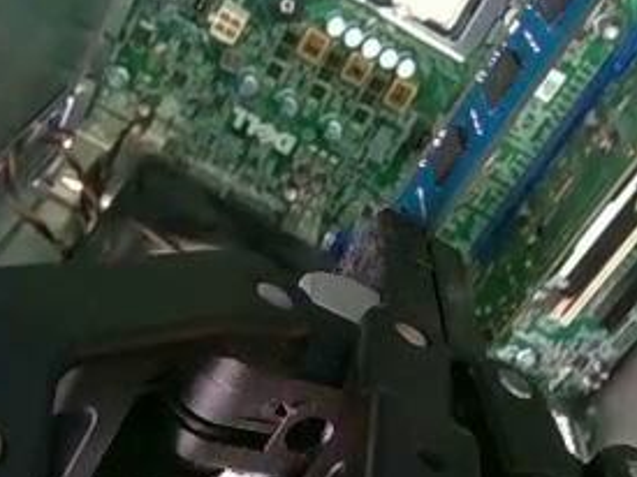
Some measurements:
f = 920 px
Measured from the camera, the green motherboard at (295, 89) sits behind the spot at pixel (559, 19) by 18.6 cm.
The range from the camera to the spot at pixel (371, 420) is 9.5 cm.
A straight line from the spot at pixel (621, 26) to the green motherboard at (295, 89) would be 12.0 cm long.
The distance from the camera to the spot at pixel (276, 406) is 11.1 cm.
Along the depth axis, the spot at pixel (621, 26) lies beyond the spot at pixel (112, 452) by 22.9 cm.
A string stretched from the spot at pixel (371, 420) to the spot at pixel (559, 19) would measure 10.1 cm.
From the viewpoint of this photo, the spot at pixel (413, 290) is 14.2 cm away.
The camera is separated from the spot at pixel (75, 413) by 9.3 cm.
